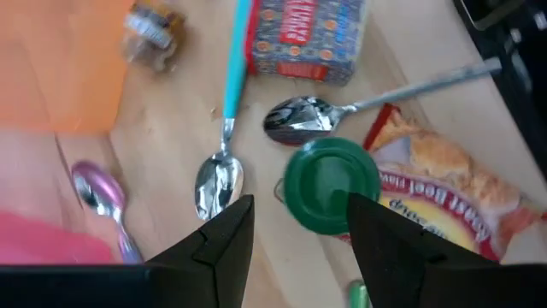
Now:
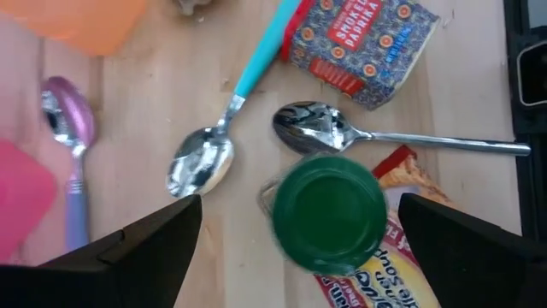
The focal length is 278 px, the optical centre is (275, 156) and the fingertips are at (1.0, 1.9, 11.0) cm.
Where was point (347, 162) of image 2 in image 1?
[329, 139]
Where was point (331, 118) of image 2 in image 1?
[312, 106]
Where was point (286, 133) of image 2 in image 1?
[279, 133]
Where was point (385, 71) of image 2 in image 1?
[339, 50]
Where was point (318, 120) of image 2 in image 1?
[301, 113]
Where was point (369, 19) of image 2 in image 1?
[310, 12]
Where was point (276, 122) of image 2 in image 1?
[267, 128]
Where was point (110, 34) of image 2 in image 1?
[107, 110]
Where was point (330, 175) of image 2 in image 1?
[319, 155]
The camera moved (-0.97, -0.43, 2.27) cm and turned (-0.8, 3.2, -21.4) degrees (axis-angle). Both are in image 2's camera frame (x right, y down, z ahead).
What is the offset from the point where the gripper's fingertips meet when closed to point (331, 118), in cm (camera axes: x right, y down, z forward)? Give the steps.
Match in image 1: (312, 106)
Lens distortion: small
Corrected for the turn = (312, 106) rotated by (0.8, -3.2, 21.4) degrees = (313, 116)
Disparity in x = 313 - 331 = -18 px
Pixels from centre = 313 - 275 = 38 px
Depth = (focal length × move right - pixels from centre × move ahead) / disparity = (278 × (-0.97) - 38 × 2.27) / (-18) = (-269.66 - 86.26) / (-18) = -355.92 / (-18) = 19.8 cm
Right of the camera = (x - centre x) × depth / focal length = (331 - 275) × 19.8 / 278 = 4.0 cm
Down from the camera = (y - centre y) × depth / focal length = (118 - 156) × 19.8 / 278 = -2.7 cm
Offset = (right, down, depth) - fingertips = (4.0, -2.7, 19.8) - (1.0, 1.9, 11.0) = (3.0, -4.6, 8.8) cm
Between the fingers? no
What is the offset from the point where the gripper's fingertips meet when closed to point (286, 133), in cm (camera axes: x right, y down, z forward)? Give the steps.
Match in image 1: (279, 133)
Lens distortion: small, but the shift is too small to rely on once the turn is undone
Estimated depth ≈ 18.8 cm
Right of the camera = (x - centre x) × depth / focal length = (286 - 275) × 18.8 / 278 = 0.7 cm
Down from the camera = (y - centre y) × depth / focal length = (133 - 156) × 18.8 / 278 = -1.6 cm
Offset = (right, down, depth) - fingertips = (0.7, -1.6, 18.8) - (1.0, 1.9, 11.0) = (-0.3, -3.5, 7.8) cm
Between the fingers? no
